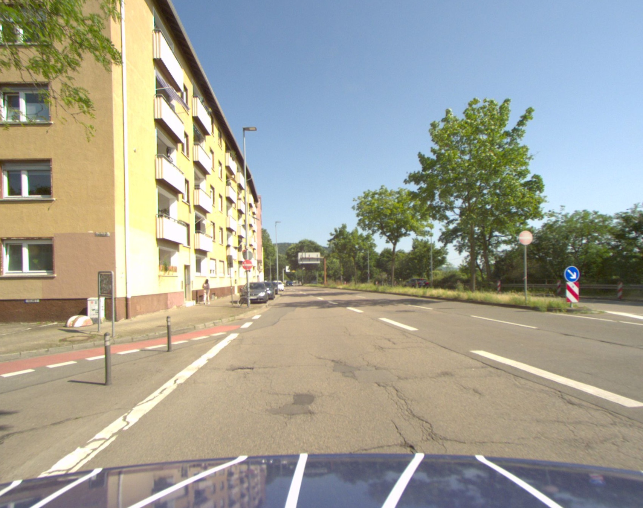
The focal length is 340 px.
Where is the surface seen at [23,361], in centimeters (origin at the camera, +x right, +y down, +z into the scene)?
(-674, 242, 721)

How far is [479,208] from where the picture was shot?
20291 millimetres

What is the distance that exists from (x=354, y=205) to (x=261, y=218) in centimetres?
3124

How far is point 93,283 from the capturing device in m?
11.9

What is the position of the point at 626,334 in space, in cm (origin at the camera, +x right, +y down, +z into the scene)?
(765, 205, 892)

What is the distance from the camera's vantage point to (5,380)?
19.2 ft

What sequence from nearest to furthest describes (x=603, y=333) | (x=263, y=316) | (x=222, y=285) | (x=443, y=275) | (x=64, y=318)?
(x=603, y=333), (x=64, y=318), (x=263, y=316), (x=222, y=285), (x=443, y=275)

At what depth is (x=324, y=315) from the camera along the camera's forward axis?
1500cm

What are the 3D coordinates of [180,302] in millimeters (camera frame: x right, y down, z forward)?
(-7831, 2708, 18379)

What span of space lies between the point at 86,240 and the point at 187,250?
26.2 ft

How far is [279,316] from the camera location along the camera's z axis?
1550 centimetres

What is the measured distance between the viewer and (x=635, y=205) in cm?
2665

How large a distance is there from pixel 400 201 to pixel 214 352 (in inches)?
1148

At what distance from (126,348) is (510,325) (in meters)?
11.2

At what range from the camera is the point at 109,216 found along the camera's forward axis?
12.0m

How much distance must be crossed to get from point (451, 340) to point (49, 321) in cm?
1347

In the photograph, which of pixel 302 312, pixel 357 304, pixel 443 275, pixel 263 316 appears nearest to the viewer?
pixel 263 316

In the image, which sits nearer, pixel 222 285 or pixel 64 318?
pixel 64 318

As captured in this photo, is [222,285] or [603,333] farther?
[222,285]

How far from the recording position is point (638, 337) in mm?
8534

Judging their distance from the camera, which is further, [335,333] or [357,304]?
[357,304]

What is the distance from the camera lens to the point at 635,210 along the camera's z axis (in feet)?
86.6

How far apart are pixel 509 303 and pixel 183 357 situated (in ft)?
46.2
